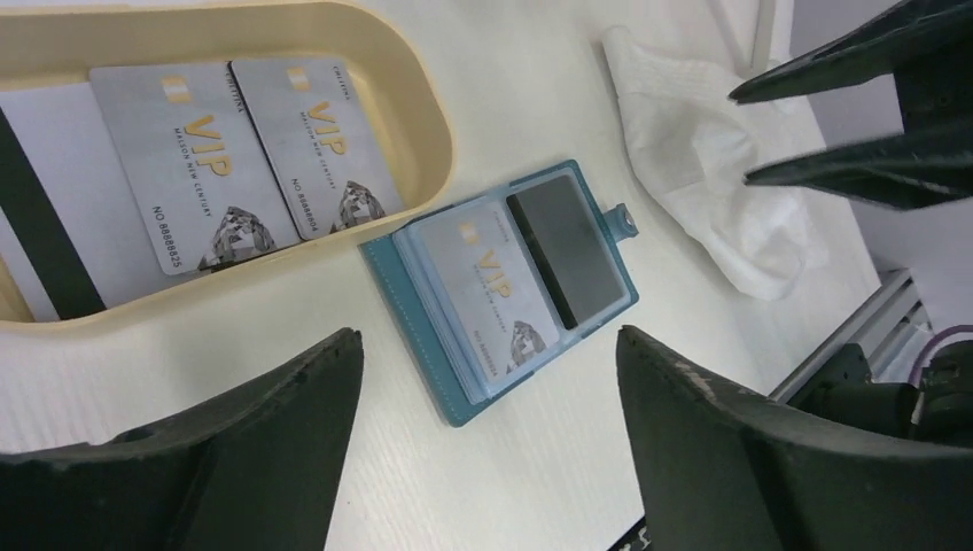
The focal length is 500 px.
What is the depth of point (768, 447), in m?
0.067
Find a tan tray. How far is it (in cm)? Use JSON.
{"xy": [59, 40], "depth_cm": 17.2}
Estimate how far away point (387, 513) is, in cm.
22.2
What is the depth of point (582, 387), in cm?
29.5
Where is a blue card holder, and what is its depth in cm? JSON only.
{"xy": [396, 253], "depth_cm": 24.4}
